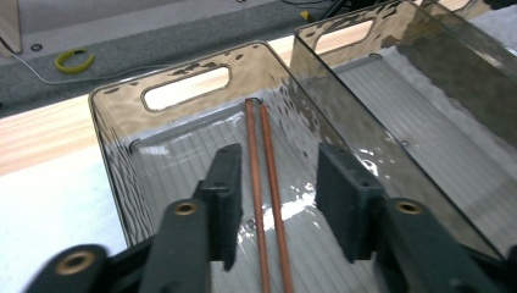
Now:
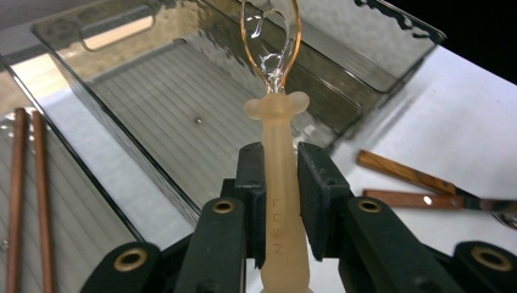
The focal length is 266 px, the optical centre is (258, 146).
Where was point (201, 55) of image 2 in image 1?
[398, 74]
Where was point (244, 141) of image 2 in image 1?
[453, 176]
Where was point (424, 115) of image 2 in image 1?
out of view
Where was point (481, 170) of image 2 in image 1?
out of view
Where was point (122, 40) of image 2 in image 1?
[337, 50]
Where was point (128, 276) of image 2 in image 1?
on the gripper
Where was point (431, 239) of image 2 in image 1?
out of view
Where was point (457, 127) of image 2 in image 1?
out of view
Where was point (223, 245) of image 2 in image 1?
on the gripper
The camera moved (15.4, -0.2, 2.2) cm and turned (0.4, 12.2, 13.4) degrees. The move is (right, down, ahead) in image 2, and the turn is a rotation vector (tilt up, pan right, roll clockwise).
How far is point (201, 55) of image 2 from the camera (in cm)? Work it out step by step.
Match in image 1: (398, 74)
Lens distortion: small
Without the rotation = (398, 74) rotated by (-0.4, -12.2, -13.4) degrees = (314, 59)
Parallax in x = 314 − 201 = 113 px
Pixels from centre = 314 − 258 = 56 px
Depth = (focal length × move right − pixels from centre × move ahead) / parallax = (266 × 15.4 − 56 × 2.2) / 113 = (4096.4 − 123.2) / 113 = 3973.2 / 113 = 35.2 cm
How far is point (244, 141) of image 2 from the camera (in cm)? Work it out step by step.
Match in image 1: (453, 176)
Lens distortion: small
Without the rotation = (453, 176) rotated by (-0.4, -12.2, -13.4) degrees = (379, 140)
Parallax in x = 379 − 244 = 135 px
Pixels from centre = 379 − 258 = 121 px
Depth = (focal length × move right − pixels from centre × move ahead) / parallax = (266 × 15.4 − 121 × 2.2) / 135 = (4096.4 − 266.2) / 135 = 3830.2 / 135 = 28.4 cm
